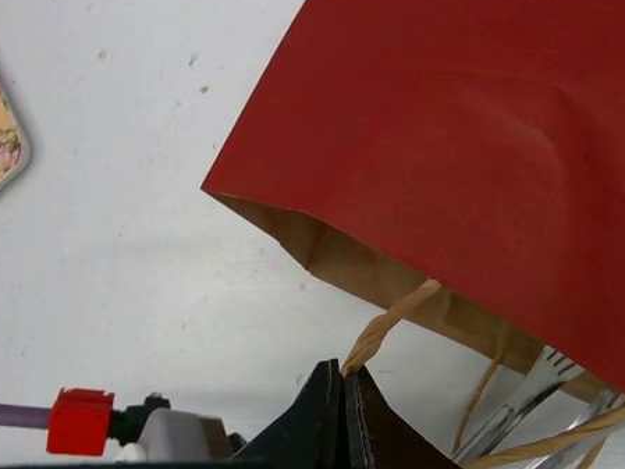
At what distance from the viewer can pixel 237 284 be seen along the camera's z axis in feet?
1.341

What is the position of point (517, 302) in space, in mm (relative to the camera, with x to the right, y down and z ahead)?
(53, 17, 137)

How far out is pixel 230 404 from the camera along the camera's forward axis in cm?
39.9

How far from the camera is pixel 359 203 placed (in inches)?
5.97

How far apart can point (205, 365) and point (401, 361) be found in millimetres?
150

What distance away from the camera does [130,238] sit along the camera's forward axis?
17.64 inches

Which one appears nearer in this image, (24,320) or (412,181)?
(412,181)

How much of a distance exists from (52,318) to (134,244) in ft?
0.332

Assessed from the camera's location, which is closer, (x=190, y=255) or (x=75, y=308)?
(x=190, y=255)

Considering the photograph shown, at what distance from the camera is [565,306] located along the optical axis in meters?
0.138

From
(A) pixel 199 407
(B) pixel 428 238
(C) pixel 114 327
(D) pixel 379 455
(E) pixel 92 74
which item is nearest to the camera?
(D) pixel 379 455

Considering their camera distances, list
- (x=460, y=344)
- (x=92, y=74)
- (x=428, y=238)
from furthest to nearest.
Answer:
(x=92, y=74) → (x=460, y=344) → (x=428, y=238)

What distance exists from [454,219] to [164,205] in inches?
13.07

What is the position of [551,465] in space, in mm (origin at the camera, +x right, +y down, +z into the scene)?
(140, 135, 301)

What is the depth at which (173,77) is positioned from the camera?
0.451m

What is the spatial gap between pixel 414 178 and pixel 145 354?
1.110 feet

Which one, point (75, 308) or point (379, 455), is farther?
point (75, 308)

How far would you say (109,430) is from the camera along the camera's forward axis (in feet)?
0.612

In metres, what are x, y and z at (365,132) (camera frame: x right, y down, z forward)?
(0.016, -0.030, 0.166)

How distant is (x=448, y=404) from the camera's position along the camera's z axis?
13.50 inches

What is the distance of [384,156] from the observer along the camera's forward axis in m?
0.158

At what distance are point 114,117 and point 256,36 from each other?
137 millimetres

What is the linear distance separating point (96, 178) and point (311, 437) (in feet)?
1.400
